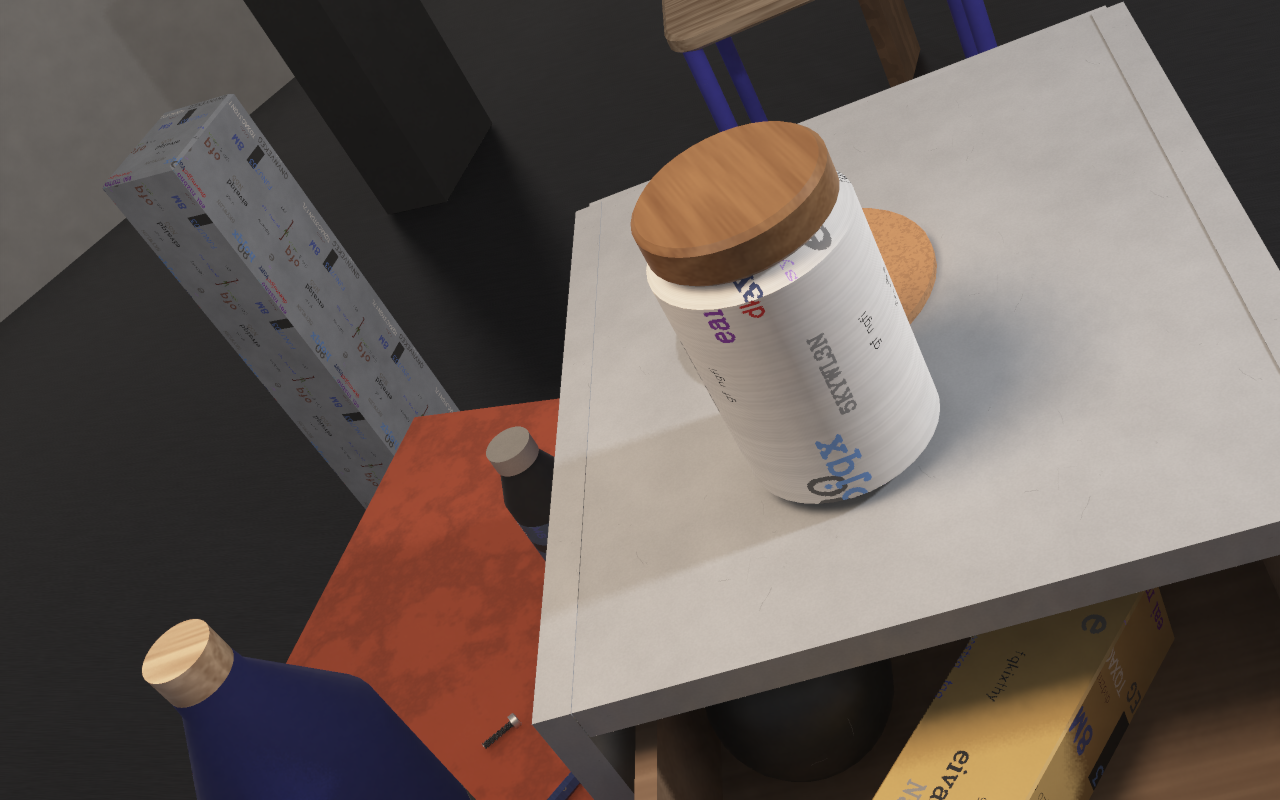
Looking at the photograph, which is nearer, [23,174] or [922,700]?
[922,700]

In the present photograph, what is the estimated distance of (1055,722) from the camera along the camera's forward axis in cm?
43.1

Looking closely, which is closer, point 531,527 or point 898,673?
point 898,673

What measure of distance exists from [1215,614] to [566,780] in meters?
0.429

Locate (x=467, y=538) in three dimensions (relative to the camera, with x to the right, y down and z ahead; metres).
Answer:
(-0.126, 0.101, 1.015)

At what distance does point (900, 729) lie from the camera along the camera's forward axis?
49.8cm

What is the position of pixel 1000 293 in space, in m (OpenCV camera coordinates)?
(0.132, -0.039, 0.505)

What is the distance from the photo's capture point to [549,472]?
0.859 meters

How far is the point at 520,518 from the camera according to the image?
2.847ft

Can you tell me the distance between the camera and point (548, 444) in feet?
3.459

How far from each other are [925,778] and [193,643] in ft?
0.910

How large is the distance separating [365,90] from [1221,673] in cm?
251.5

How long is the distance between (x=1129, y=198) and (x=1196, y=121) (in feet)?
5.598

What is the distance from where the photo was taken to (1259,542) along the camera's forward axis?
1.288ft

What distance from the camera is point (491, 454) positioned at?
85.3 cm

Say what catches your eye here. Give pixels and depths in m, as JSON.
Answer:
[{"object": "bolt", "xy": [503, 730], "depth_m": 0.855}]

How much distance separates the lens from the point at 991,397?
46.9 cm

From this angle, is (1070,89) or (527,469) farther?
(527,469)
